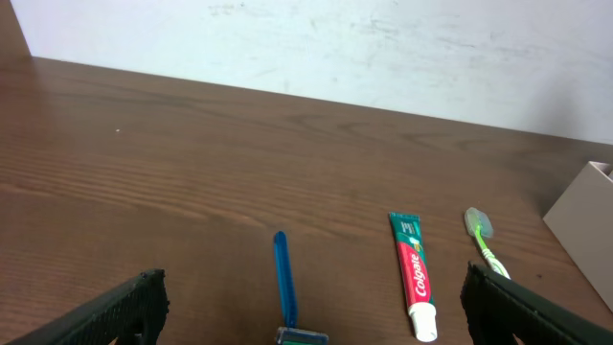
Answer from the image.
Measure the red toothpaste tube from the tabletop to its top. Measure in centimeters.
roughly 1.6 cm

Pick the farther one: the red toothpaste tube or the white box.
the white box

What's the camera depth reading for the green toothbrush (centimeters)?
roughly 34.9 cm

